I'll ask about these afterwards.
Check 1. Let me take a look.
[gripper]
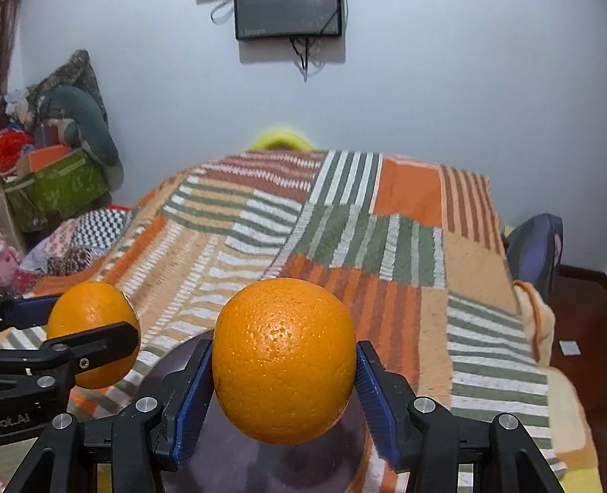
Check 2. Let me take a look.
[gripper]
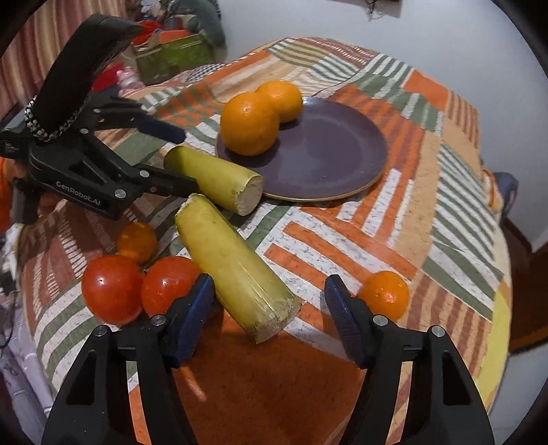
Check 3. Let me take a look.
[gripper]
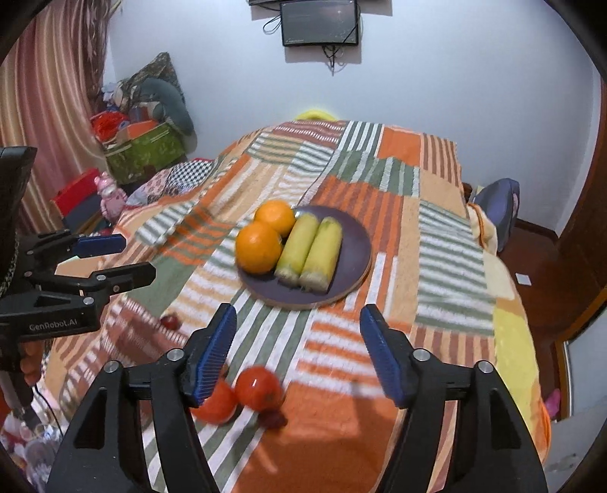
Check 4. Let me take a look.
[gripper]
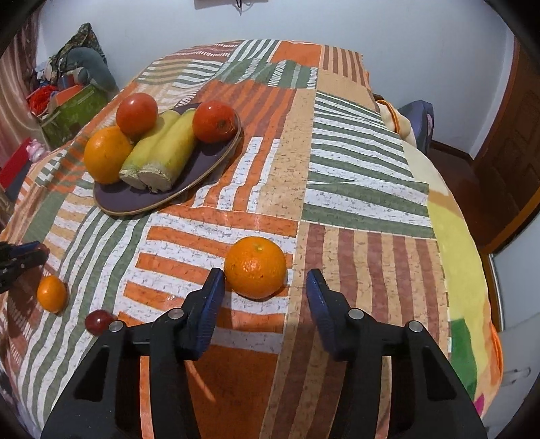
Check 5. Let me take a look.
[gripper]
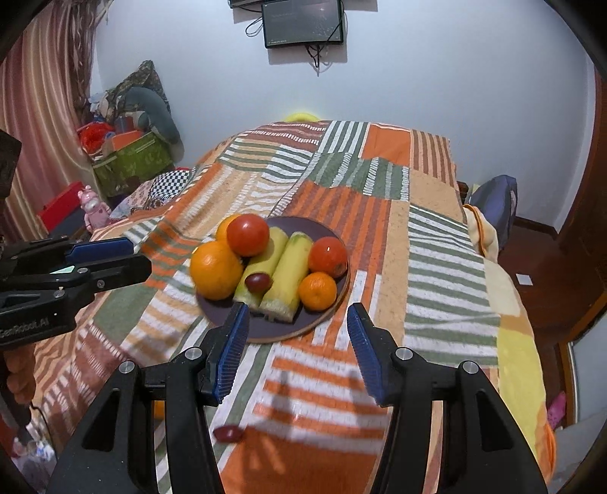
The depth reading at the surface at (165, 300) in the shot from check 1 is thirty-three centimetres.
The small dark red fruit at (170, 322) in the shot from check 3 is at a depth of twenty-five centimetres.
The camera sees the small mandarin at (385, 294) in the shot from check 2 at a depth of eleven centimetres.
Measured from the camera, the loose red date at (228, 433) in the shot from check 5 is fourteen centimetres away.
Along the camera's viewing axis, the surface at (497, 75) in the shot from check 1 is eighty-eight centimetres out.
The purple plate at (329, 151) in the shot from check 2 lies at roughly twenty-one centimetres from the camera.
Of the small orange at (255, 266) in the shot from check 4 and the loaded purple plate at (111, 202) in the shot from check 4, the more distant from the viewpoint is the loaded purple plate.
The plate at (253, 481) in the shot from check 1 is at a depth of sixteen centimetres.
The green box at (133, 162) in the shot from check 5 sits one hundred thirteen centimetres from the camera.
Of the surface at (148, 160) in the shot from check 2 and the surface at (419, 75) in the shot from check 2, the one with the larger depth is the surface at (419, 75) in the shot from check 2.
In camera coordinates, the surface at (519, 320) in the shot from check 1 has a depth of thirty-one centimetres.
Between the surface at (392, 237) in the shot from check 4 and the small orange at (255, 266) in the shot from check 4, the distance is eleven centimetres.
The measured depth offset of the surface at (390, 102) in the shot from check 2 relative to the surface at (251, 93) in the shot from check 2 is ten centimetres.
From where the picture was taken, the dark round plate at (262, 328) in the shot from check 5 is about twenty-three centimetres away.
